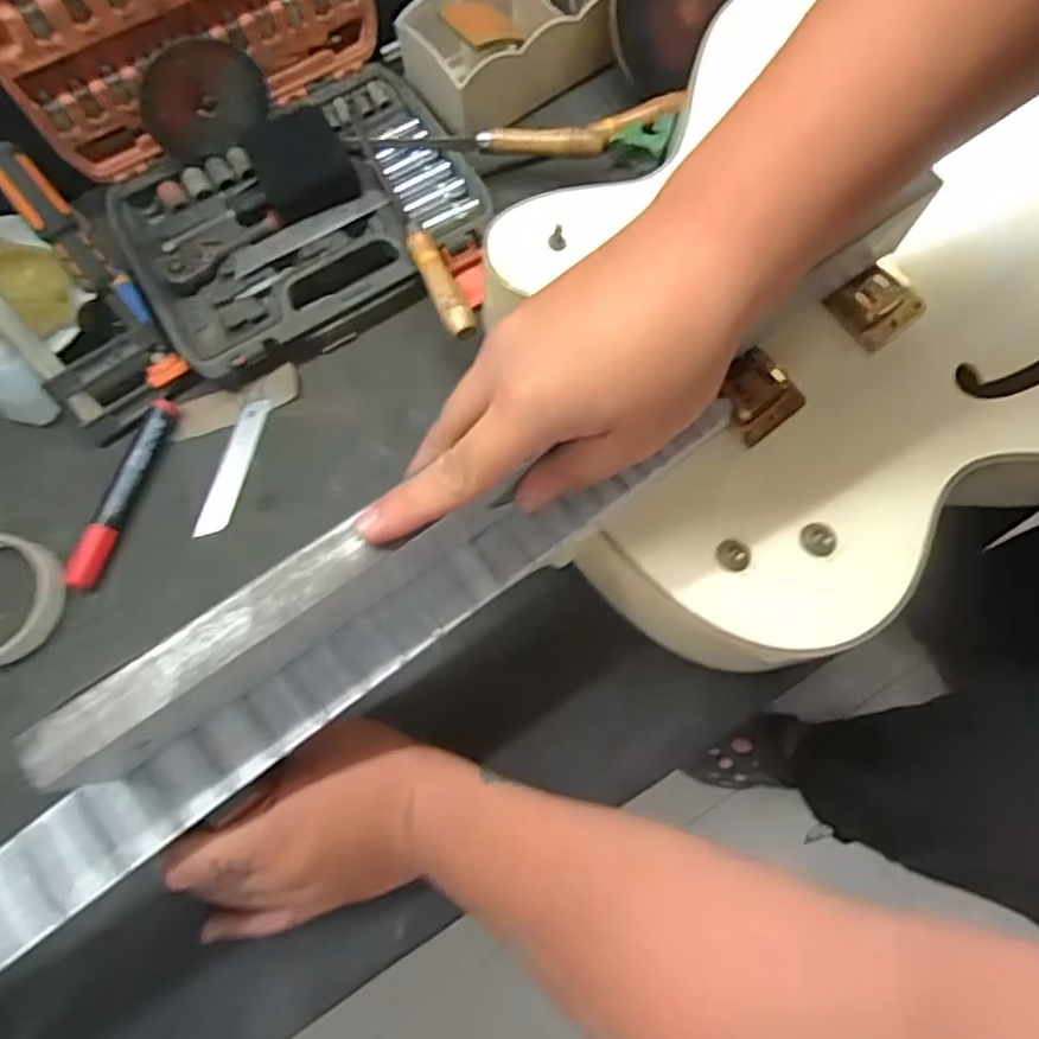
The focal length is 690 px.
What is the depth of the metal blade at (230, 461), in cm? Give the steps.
Edges: (261, 398), (207, 535)
Actual span parallel to the image plane ≈ 10.3 cm
Span in the image = √((261 - 207)² + (535 - 398)²) = 147 px
Distance from the camera = focal length × actual span / span in the image = 690 × 10.3 / 147 = 48.3 cm
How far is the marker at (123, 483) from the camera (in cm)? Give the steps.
Edges: (168, 400), (74, 591)
Actual span parallel to the image plane ≈ 14.2 cm
Span in the image = √((168 - 74)² + (591 - 400)²) = 213 px
Distance from the camera = focal length × actual span / span in the image = 690 × 14.2 / 213 = 46.0 cm
